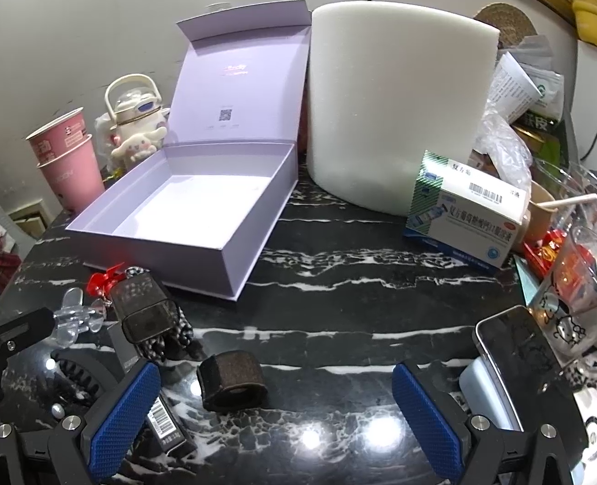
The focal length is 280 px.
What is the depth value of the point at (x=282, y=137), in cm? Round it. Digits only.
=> 37
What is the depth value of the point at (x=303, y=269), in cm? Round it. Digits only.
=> 27
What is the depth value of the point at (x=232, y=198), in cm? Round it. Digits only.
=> 36
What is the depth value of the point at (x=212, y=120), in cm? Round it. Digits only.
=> 39
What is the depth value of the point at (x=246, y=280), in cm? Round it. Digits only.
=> 25
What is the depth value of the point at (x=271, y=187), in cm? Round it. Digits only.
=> 29
